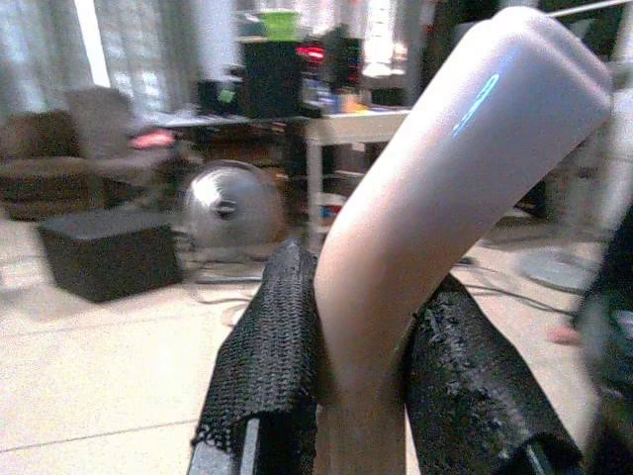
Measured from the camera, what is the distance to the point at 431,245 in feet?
0.210

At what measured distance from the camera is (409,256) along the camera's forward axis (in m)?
0.064

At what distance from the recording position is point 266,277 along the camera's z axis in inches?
3.05

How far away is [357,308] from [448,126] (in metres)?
0.032

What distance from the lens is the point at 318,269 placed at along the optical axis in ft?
0.237

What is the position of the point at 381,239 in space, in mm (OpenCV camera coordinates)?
(10, 1, 64)

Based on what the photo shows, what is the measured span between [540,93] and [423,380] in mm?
48

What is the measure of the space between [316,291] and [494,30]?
0.052 m

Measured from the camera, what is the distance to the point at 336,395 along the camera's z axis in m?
0.072

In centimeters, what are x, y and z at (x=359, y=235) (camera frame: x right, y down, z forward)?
(0.7, 0.0, 6.6)

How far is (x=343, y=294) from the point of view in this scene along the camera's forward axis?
0.067 meters

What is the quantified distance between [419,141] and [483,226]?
0.018 meters

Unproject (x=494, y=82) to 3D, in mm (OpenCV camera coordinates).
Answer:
(27, -23, 61)

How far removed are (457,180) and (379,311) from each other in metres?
0.024

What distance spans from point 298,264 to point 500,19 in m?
0.054

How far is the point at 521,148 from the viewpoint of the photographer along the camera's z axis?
0.204 feet

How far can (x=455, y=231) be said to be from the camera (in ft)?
0.211

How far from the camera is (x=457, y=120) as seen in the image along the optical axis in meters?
0.062
